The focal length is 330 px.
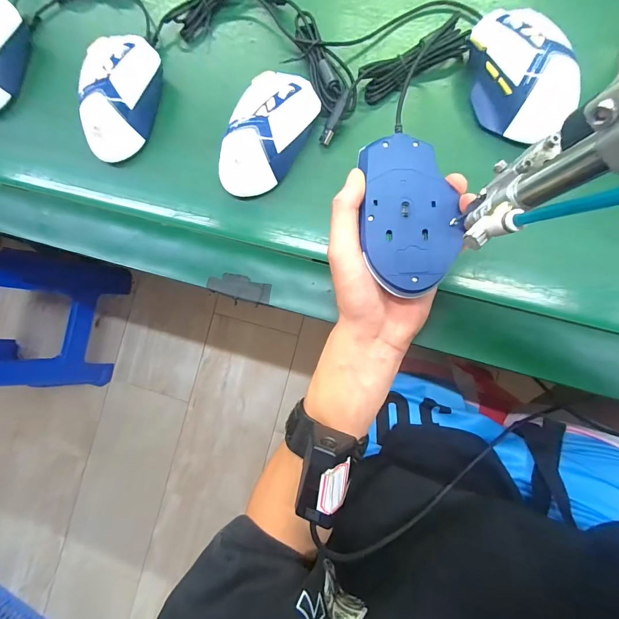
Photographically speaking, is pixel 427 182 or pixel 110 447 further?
pixel 110 447

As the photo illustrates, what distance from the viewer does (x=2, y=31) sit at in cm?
37.3

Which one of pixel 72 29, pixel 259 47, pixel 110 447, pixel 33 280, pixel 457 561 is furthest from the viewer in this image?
pixel 110 447

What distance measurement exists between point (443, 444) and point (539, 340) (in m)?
0.209

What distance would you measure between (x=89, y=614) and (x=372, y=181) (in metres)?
1.780

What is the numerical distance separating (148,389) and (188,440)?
22.5 centimetres

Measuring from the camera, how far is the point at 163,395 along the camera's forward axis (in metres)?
1.165

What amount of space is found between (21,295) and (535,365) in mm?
1705

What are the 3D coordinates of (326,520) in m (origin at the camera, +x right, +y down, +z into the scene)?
(0.012, 0.155, 0.244)

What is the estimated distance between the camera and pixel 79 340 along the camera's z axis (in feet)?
3.476

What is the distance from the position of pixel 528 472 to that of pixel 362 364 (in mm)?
332

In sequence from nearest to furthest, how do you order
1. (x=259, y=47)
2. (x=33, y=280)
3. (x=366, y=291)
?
(x=366, y=291)
(x=259, y=47)
(x=33, y=280)

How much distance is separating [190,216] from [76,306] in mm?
892

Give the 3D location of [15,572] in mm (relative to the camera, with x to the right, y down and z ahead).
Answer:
(-1145, 1026, 1296)

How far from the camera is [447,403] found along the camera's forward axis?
0.465 m

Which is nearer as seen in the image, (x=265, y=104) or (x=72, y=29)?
(x=265, y=104)

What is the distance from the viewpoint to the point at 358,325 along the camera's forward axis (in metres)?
0.244

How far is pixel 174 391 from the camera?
1.161 m

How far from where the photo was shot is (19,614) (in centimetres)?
130.7

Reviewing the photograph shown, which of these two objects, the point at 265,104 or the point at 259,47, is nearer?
the point at 265,104

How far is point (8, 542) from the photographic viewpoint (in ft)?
4.339

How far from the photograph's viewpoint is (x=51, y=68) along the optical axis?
15.59 inches

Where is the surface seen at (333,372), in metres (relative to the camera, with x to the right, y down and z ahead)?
(0.019, 0.050, 0.261)
